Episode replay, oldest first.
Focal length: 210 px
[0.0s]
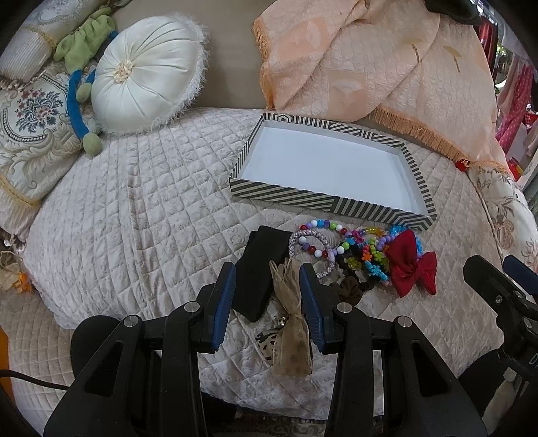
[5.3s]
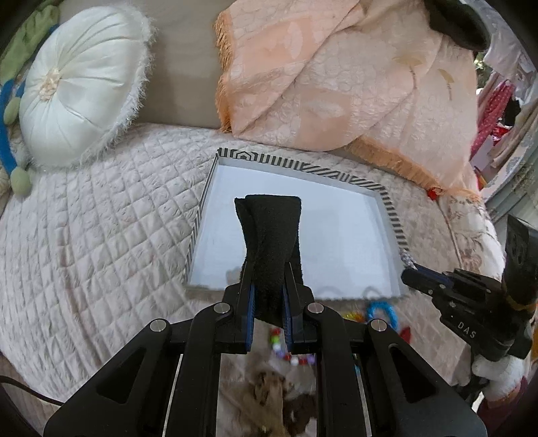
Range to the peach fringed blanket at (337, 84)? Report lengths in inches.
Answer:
approx. 12.7 inches
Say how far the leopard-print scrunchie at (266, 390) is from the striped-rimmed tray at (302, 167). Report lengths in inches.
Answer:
approx. 13.2 inches
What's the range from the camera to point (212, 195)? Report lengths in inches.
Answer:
approx. 12.0 inches
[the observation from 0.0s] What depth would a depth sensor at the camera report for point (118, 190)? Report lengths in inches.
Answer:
approx. 12.3 inches
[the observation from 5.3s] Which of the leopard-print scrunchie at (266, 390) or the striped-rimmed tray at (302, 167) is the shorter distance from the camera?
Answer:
the leopard-print scrunchie
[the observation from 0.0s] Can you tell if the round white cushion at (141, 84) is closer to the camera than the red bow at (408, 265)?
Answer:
nope
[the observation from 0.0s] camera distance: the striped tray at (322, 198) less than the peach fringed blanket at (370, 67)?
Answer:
yep
